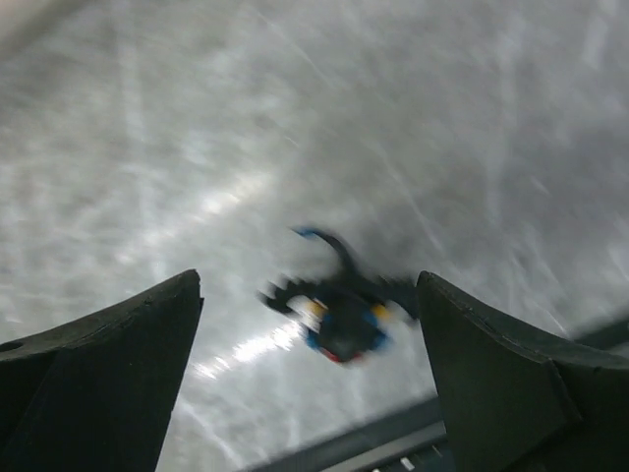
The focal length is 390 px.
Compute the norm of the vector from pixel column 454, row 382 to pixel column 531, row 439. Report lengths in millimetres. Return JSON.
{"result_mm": 39}
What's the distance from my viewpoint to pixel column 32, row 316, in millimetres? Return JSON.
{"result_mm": 274}
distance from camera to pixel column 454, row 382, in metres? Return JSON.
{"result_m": 0.107}
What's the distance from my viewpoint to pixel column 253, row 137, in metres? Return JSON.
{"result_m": 0.240}
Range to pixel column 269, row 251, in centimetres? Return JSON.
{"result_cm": 24.8}
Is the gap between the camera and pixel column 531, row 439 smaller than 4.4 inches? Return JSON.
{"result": true}
